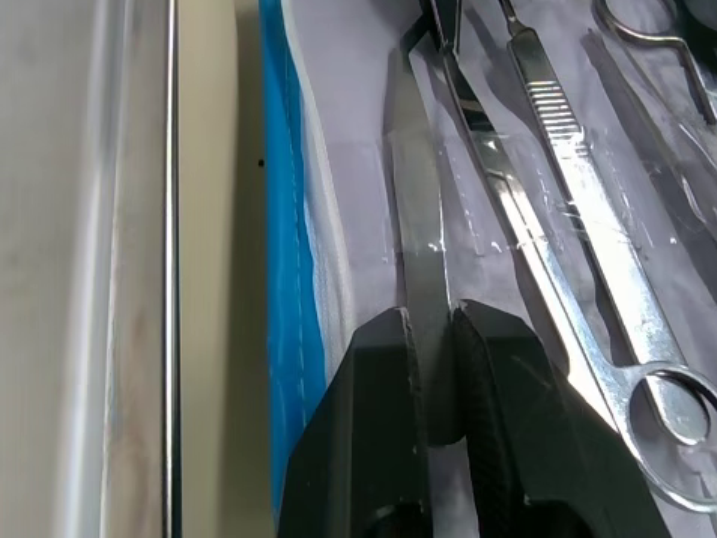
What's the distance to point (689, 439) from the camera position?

105 mm.

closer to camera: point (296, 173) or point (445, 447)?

Point (445, 447).

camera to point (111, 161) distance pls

141 mm.

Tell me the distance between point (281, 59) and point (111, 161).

47 mm.

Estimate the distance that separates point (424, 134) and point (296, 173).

30 mm.

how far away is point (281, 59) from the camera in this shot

142 mm.

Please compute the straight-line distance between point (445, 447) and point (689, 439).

47 mm.

